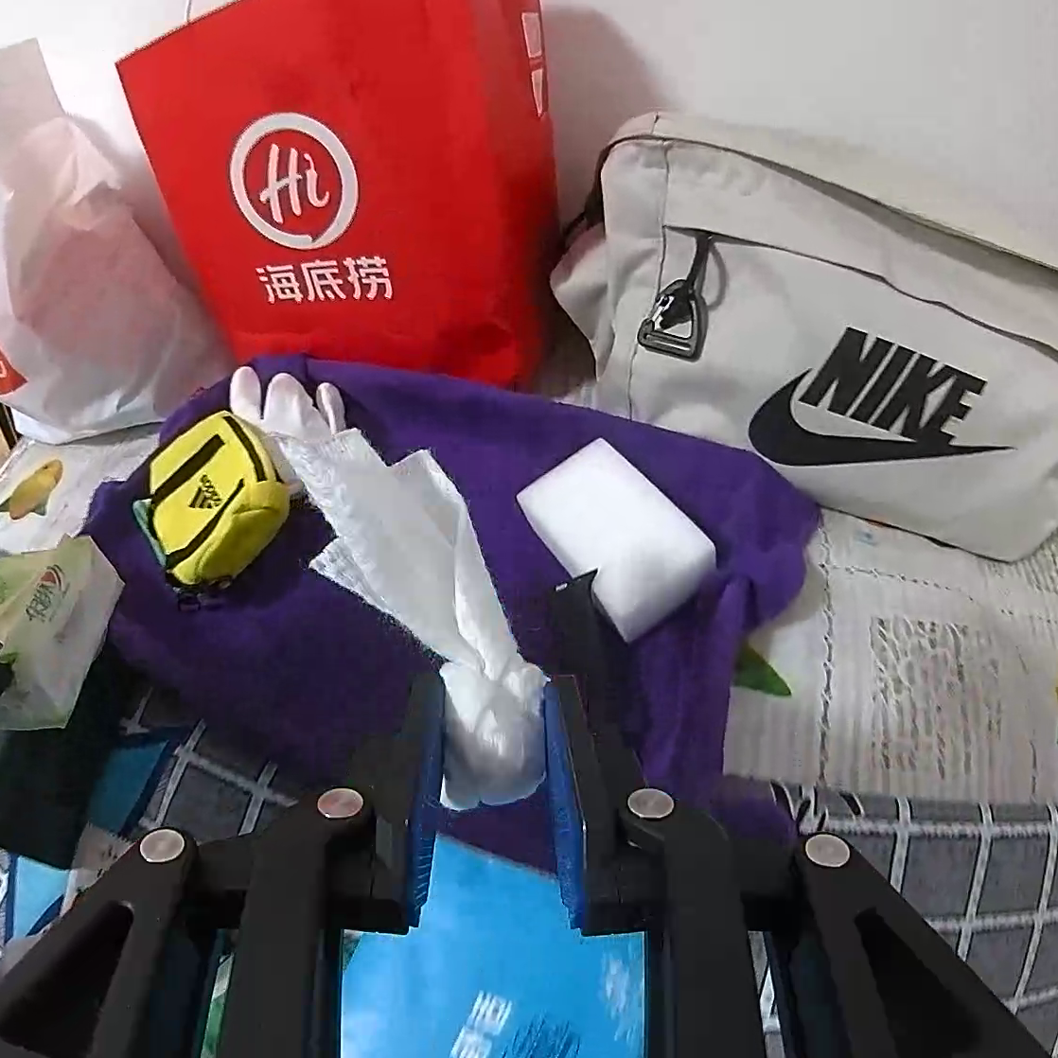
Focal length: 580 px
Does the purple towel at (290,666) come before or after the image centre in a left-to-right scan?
before
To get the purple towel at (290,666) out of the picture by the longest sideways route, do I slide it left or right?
right
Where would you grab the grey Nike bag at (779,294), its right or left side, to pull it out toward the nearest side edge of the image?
right
